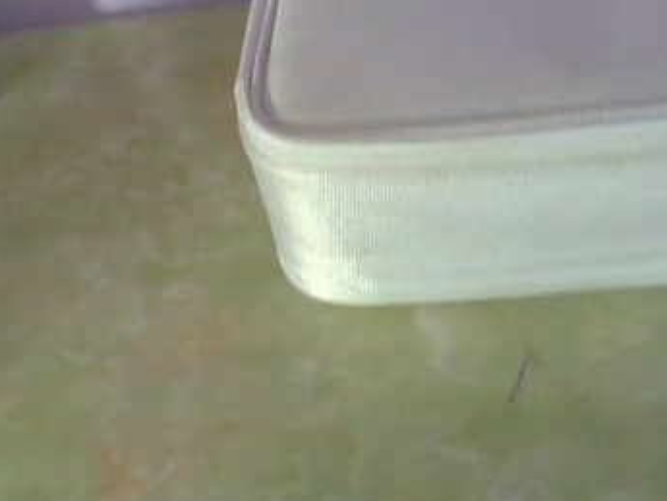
(1) Do you think the spot at column 28, row 207 or the spot at column 633, row 165 is closer to the camera? Use a full sentence.
Solution: Of the spot at column 28, row 207 and the spot at column 633, row 165, the camera is closer to the spot at column 633, row 165.
(2) is the camera less than 730mm away from the spot at column 37, row 314
Solution: yes
(3) Say the depth of the spot at column 147, row 389. Use a full sentence.
Solution: From the viewpoint of this photo, the spot at column 147, row 389 is 323mm away.
(4) How long would a straight line from the spot at column 405, row 26 to the spot at column 37, row 314 be? Use a full sentence.
Solution: The distance separating the spot at column 405, row 26 and the spot at column 37, row 314 is roughly 220mm.
(5) Measure the spot at column 580, row 300 to the spot at column 147, row 389, straight line. Use a full sentence.
Solution: A straight line from the spot at column 580, row 300 to the spot at column 147, row 389 would be 187mm long.
